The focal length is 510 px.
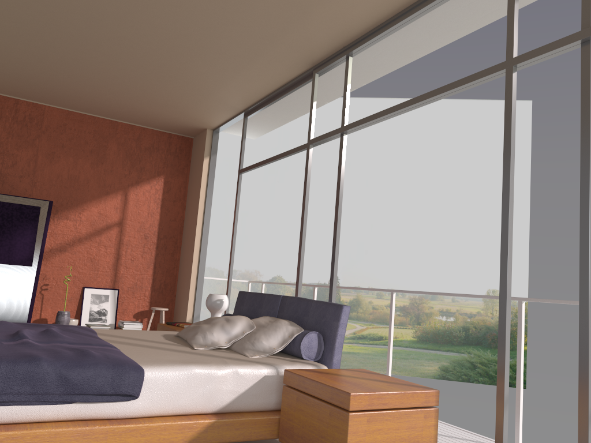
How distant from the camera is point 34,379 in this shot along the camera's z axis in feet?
7.55

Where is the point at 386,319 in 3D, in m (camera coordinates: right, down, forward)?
(4.06, 4.37, 22.84)

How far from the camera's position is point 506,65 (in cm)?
296

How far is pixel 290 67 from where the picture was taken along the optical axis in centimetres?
502

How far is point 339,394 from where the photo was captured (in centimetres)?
240

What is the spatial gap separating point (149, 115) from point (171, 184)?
1.11 metres

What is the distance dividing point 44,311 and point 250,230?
1797 cm

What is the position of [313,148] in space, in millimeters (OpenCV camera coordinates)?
(871, -3500, 24533)

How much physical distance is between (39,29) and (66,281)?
10.9ft

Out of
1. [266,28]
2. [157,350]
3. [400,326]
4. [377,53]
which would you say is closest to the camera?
[157,350]

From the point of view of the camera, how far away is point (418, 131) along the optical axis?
78.2 feet

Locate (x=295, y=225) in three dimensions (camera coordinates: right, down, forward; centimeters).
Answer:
(1, 18, 2414)

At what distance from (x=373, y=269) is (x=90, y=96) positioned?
60.4 ft

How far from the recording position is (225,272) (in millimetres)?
24359

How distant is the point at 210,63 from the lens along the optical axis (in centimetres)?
506

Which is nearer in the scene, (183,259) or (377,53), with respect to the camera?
(377,53)

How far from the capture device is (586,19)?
103 inches

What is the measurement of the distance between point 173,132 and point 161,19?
3.35m

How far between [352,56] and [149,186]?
13.0ft

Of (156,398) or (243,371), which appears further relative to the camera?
(243,371)

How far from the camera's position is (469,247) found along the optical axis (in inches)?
894

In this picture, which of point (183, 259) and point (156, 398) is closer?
point (156, 398)

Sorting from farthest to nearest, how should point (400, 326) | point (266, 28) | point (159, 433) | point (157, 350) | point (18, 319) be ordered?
point (400, 326) → point (18, 319) → point (266, 28) → point (157, 350) → point (159, 433)
